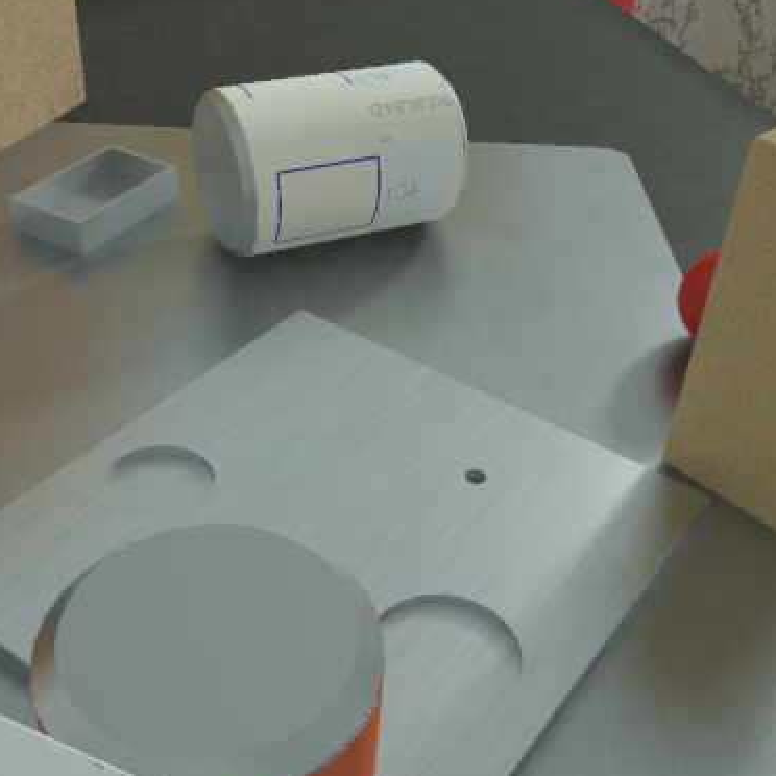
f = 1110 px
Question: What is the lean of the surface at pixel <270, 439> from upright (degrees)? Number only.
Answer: 90

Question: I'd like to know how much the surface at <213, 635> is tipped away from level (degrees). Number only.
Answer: 0

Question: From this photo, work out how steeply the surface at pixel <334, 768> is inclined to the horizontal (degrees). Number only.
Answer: 89

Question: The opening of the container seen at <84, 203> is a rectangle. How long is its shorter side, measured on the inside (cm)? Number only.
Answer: 4

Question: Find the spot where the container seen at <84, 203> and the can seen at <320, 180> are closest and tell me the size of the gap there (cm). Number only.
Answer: 2

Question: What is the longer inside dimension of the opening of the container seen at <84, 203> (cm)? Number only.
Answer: 6

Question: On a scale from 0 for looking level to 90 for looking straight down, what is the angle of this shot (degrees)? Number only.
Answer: 37

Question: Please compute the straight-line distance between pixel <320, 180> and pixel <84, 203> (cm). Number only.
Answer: 13

